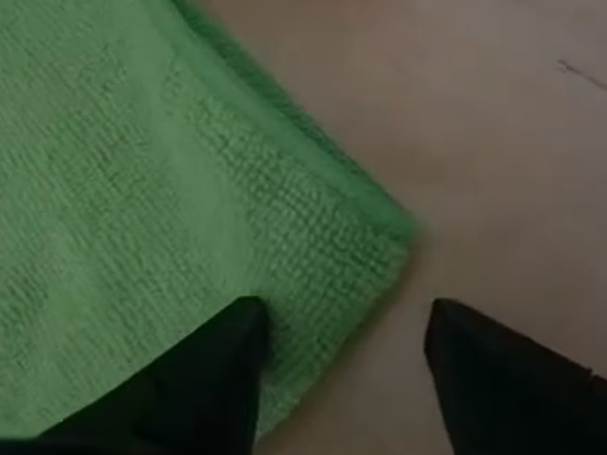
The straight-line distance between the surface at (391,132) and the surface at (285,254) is three centimetres.
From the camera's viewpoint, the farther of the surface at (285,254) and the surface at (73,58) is the surface at (73,58).
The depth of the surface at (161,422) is six centimetres.
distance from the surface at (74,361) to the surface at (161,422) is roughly eight centimetres
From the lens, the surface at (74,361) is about fourteen centimetres away.
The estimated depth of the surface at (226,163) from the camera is thirteen centimetres.
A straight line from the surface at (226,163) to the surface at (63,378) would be six centimetres long.
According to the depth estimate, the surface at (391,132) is twelve centimetres from the camera.
